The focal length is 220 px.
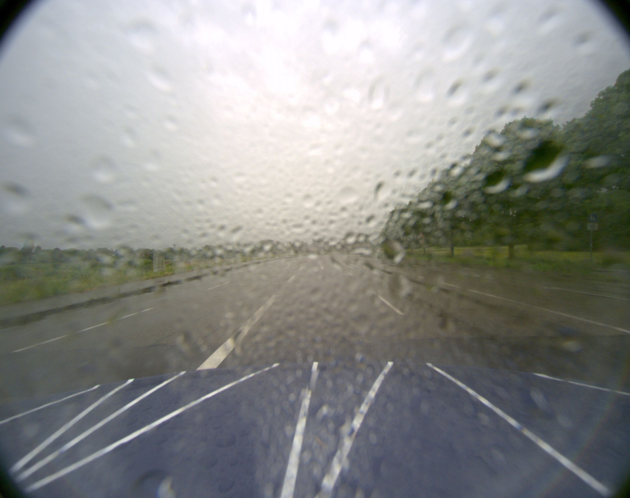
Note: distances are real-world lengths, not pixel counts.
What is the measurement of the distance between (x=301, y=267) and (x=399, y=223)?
106 feet

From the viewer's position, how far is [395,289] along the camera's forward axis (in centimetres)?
882

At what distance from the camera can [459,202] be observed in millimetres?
21157

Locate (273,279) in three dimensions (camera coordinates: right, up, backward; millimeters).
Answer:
(-2497, -1627, -12859)

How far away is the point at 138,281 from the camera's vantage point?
41.2ft

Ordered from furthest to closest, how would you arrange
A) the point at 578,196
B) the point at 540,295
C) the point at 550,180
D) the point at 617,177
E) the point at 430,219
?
the point at 430,219, the point at 578,196, the point at 550,180, the point at 617,177, the point at 540,295

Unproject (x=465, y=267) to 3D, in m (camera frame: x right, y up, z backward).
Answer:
(11.81, -1.28, -17.46)

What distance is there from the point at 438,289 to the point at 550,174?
11.7 m

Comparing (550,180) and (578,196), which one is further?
(578,196)

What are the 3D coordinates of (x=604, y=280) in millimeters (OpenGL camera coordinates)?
(12321, -1214, -9457)

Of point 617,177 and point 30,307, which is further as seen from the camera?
point 617,177

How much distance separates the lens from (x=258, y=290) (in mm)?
9543

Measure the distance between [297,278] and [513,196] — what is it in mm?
17523

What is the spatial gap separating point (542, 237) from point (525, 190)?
46.1 meters

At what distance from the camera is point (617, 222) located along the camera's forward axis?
36186 mm

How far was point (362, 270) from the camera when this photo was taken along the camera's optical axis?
16269 mm

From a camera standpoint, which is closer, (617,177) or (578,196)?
(617,177)

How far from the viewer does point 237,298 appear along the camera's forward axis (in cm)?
818

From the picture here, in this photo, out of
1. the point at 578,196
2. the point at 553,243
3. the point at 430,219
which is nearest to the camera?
the point at 578,196

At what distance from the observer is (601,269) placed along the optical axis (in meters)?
12.8

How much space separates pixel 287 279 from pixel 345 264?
1050cm

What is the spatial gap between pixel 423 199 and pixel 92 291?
110ft

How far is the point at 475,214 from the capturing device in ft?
72.1
